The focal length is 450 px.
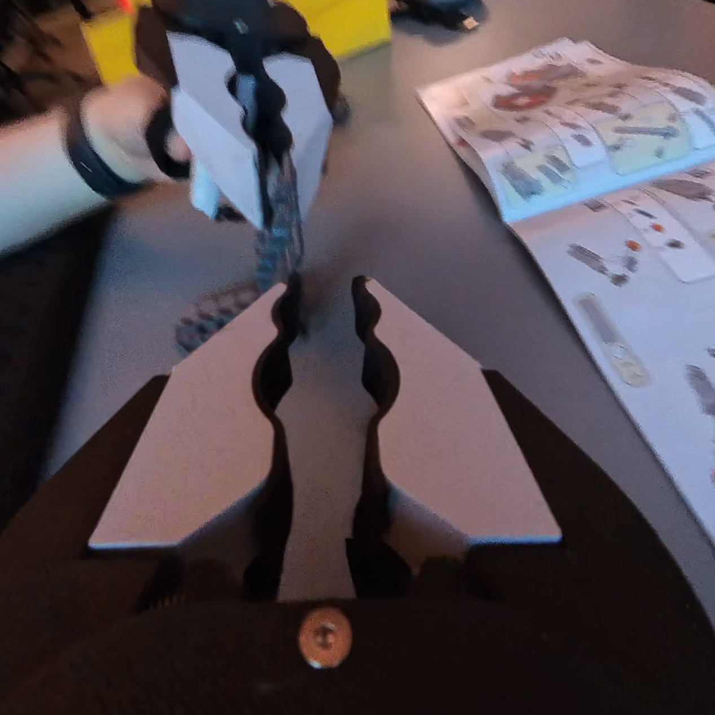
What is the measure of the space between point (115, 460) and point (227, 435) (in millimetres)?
18

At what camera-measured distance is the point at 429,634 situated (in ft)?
0.176

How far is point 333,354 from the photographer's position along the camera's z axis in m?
0.233

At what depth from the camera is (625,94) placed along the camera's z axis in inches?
10.31

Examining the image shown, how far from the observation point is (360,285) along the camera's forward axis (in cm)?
12.8

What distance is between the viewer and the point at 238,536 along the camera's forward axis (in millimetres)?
70

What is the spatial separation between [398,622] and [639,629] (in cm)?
2.9

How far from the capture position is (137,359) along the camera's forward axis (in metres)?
0.263

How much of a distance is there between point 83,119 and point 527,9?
1.293 ft

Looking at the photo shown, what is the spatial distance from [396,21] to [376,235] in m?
0.341

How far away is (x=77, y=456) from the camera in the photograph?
0.248 feet

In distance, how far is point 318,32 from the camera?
0.413m

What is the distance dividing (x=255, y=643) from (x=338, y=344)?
0.189m

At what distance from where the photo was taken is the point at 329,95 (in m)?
0.191

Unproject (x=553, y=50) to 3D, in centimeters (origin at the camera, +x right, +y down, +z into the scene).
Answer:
(15.2, -24.3, 34.7)

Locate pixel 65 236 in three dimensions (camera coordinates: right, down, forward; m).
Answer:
(-0.224, -0.094, 0.327)

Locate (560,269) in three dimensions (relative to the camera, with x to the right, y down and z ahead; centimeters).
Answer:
(9.7, -4.4, 22.2)
